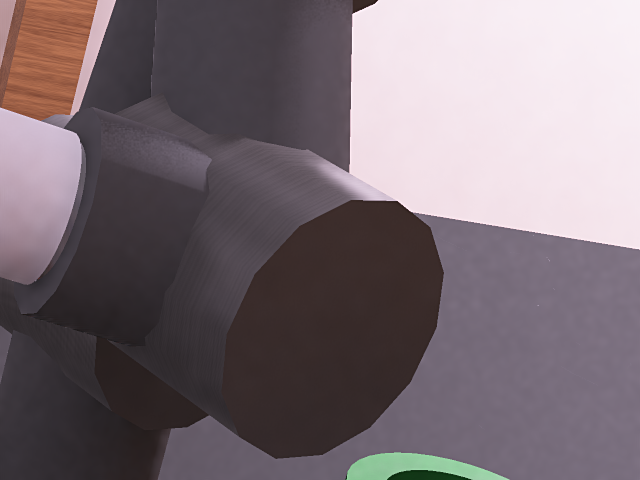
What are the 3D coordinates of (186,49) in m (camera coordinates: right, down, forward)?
(-0.047, -0.067, 0.805)

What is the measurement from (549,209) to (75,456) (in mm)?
2973

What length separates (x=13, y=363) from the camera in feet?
3.01

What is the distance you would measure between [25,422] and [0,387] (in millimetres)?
23

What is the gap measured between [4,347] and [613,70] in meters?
2.66

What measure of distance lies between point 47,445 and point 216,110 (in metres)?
0.19

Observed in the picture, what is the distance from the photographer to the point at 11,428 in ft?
3.00

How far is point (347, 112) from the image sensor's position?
818 mm

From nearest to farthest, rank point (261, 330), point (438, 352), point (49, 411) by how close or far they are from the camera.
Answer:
point (261, 330) → point (49, 411) → point (438, 352)

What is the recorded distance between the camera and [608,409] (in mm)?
1352

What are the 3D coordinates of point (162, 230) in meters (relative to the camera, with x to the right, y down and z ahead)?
(-0.051, -0.003, 0.742)

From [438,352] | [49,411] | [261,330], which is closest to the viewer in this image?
[261,330]

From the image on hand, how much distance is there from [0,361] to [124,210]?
45.3 cm

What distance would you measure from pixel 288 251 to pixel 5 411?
233mm

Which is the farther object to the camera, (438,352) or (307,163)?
(438,352)

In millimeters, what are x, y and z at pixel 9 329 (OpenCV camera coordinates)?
(-126, 36, 923)

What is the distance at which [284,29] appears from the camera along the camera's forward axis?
804 mm

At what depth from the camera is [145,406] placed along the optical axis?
2.912ft

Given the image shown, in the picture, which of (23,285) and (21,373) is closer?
(23,285)

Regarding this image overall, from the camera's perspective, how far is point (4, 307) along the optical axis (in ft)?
2.98

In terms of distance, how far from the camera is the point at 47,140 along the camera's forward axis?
2.445ft

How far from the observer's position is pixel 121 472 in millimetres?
916

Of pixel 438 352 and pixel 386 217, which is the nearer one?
pixel 386 217
